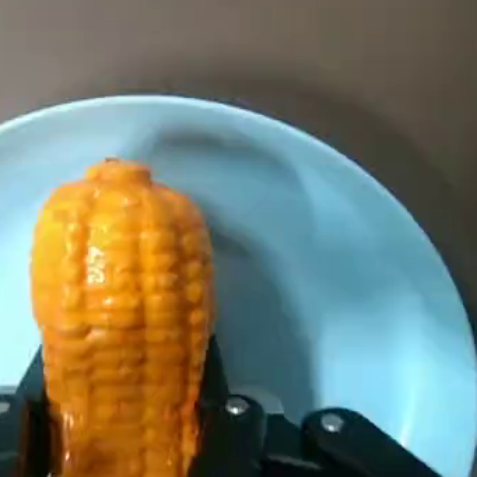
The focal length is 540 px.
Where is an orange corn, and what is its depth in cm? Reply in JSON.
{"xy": [122, 270], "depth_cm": 11.2}
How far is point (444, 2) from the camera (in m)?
0.146
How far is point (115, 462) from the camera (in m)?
0.115
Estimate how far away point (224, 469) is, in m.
0.082
